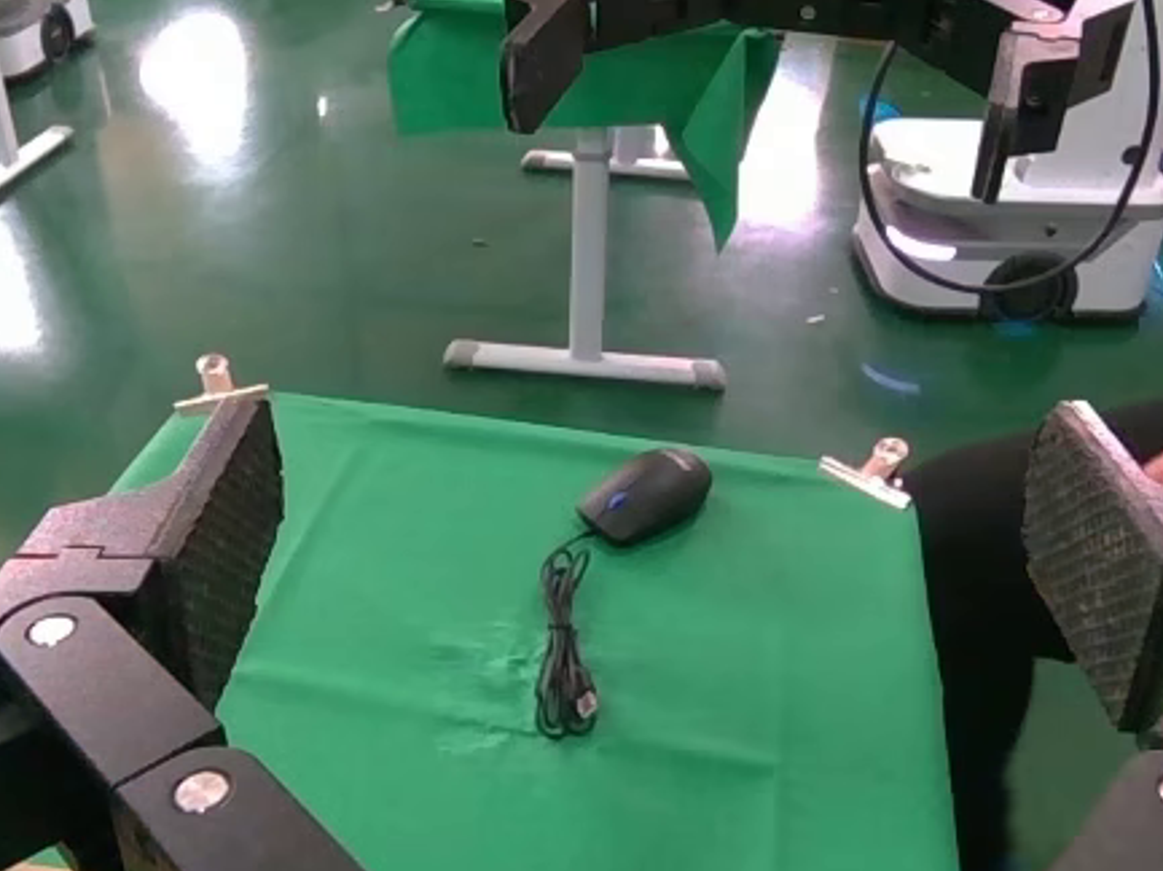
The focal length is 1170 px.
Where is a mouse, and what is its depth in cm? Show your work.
Pixel: (648, 495)
Endpoints: (592, 534), (702, 461)
Size in the image = √((702 − 592)² + (534 − 461)²) = 132 px
Real size ≈ 9.7 cm
Depth = focal length × real size ÷ size in the image = 1170 × 9.7 ÷ 132 = 86.0 cm
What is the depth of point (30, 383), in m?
2.133
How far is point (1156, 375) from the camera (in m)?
2.294
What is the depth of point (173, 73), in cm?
344.3
